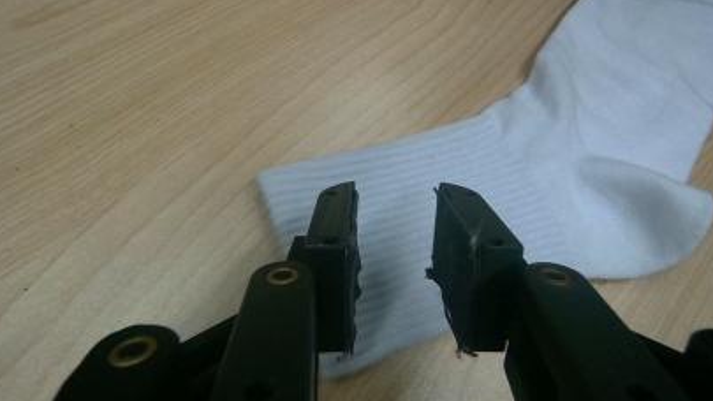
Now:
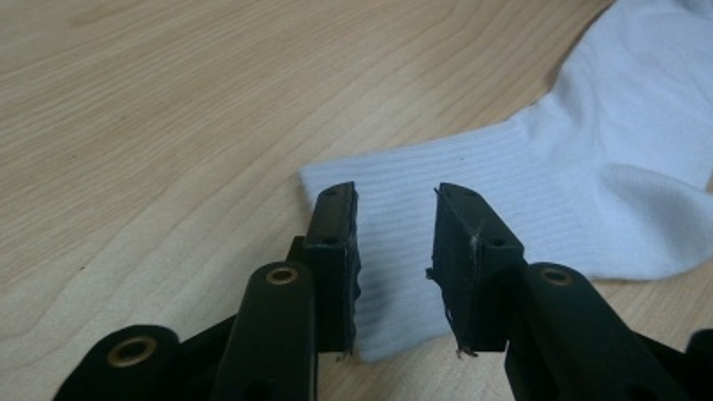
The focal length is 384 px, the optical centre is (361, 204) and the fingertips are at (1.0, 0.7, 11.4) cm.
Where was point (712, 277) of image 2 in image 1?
[694, 272]
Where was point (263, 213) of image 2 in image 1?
[221, 223]
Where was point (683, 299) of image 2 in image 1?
[665, 297]
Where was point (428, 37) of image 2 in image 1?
[398, 29]
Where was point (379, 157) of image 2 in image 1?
[345, 158]
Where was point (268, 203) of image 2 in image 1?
[227, 211]
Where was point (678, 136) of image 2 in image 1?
[659, 125]
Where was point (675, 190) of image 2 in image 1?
[654, 184]
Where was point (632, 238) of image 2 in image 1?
[612, 235]
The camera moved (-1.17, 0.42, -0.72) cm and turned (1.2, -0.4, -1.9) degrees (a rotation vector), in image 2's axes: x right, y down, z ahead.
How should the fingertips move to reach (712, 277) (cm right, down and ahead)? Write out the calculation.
Match in image 1: (694, 272)
Lens distortion: small
Without the rotation = (694, 272) rotated by (-1.2, 0.4, 1.9) degrees = (698, 292)
Disparity in y = 292 - 277 = 15 px
Pixels from centre = 292 - 204 = 88 px
Depth = (focal length * move down - pixels from centre * move ahead) / disparity = (384 * 0.42 - 88 * (-0.72)) / 15 = (161.28 - (-63.36)) / 15 = 224.64 / 15 = 15.0 cm
Right of the camera: about 13.9 cm
Down from the camera: about 2.9 cm
Offset = (right, down, depth) - fingertips = (13.9, 2.9, 15.0) - (1.0, 0.7, 11.4) = (12.9, 2.2, 3.6) cm
Would closing now pinch that exact spot? no
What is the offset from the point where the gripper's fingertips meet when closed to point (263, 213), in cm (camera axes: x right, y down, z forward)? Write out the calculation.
Match in image 1: (221, 223)
Lens distortion: small
Without the rotation = (221, 223) rotated by (-1.2, 0.4, 1.9) degrees = (223, 226)
Disparity in x = 223 - 263 = -40 px
Pixels from centre = 223 - 361 = -138 px
Depth = (focal length * move right - pixels from centre * move ahead) / disparity = (384 * (-1.17) - (-138) * (-0.72)) / (-40) = (-449.28 - 99.36) / (-40) = -548.64 / (-40) = 13.7 cm
Right of the camera = (x - centre x) * depth / focal length = (263 - 361) * 13.7 / 384 = -3.5 cm
Down from the camera = (y - centre y) * depth / focal length = (213 - 204) * 13.7 / 384 = 0.3 cm
Offset = (right, down, depth) - fingertips = (-3.5, 0.3, 13.7) - (1.0, 0.7, 11.4) = (-4.5, -0.4, 2.3) cm
Would closing now pinch that exact spot? no
